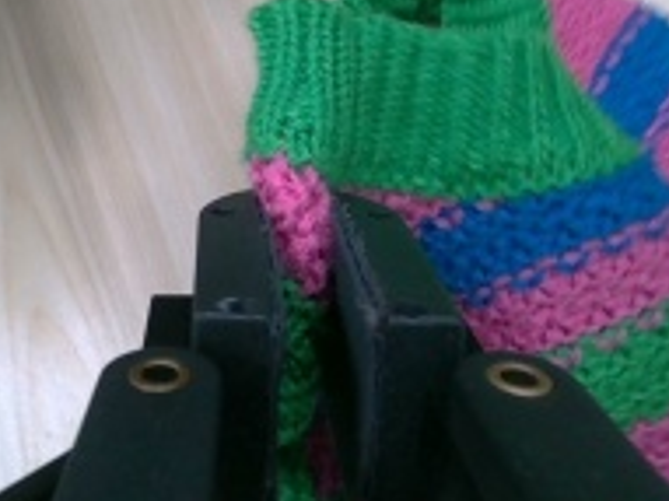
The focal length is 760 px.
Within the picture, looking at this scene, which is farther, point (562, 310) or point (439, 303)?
point (562, 310)

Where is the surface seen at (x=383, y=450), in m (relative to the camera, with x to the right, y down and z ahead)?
(0.004, 0.019, 0.077)

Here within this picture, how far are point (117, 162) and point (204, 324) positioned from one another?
0.482ft

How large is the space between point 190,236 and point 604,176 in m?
0.101

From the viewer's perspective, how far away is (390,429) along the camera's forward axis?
77mm

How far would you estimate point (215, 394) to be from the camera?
0.217ft

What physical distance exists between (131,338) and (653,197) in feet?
0.394

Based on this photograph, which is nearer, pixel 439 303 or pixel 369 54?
pixel 439 303

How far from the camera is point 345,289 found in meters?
0.089

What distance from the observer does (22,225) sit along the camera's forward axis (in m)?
0.204

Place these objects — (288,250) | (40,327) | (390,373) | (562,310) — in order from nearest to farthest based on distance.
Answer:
1. (390,373)
2. (288,250)
3. (562,310)
4. (40,327)

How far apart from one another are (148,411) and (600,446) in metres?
0.036

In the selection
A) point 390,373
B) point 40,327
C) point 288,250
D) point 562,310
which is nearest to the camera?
point 390,373

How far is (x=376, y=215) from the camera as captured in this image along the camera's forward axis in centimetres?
9.9

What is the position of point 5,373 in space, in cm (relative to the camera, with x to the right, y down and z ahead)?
(-8.5, 3.2, 18.9)

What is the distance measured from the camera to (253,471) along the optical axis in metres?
0.076

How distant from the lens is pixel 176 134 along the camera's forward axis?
210 millimetres

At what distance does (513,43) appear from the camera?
0.156 meters

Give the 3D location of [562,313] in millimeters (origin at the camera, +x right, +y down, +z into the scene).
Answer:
(35, 10, 128)

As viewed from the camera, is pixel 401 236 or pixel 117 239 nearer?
pixel 401 236

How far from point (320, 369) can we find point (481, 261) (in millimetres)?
48

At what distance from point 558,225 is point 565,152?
19 mm

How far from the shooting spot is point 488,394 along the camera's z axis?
0.069 m
